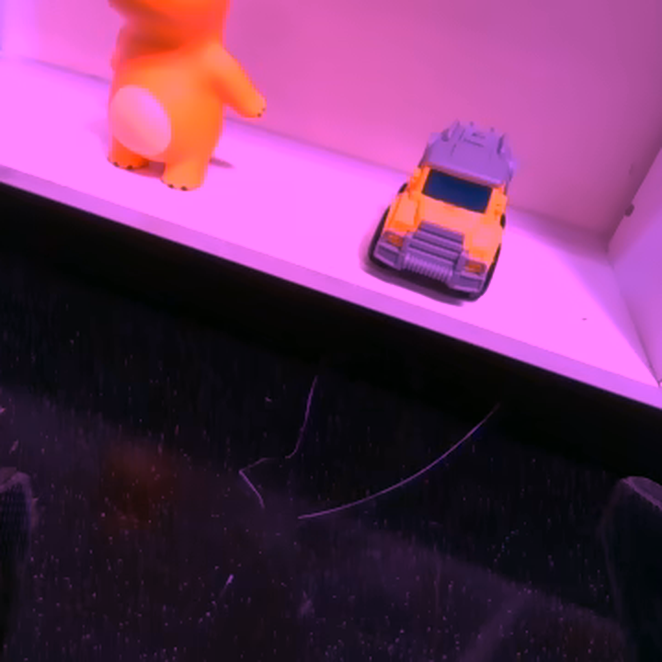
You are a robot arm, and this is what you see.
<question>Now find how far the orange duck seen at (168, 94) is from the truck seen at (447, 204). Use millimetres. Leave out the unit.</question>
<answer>158</answer>
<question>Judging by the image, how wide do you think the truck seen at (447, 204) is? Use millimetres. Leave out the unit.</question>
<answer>53</answer>
